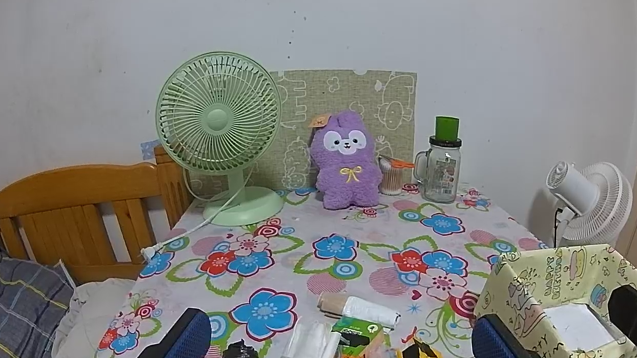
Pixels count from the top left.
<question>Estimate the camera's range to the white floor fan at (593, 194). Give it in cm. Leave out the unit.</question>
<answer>67.6</answer>
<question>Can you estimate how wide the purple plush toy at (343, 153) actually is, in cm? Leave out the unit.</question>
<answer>12.4</answer>
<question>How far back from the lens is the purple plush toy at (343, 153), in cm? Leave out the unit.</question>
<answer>63.7</answer>
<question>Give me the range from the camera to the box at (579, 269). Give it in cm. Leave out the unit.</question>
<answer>31.0</answer>
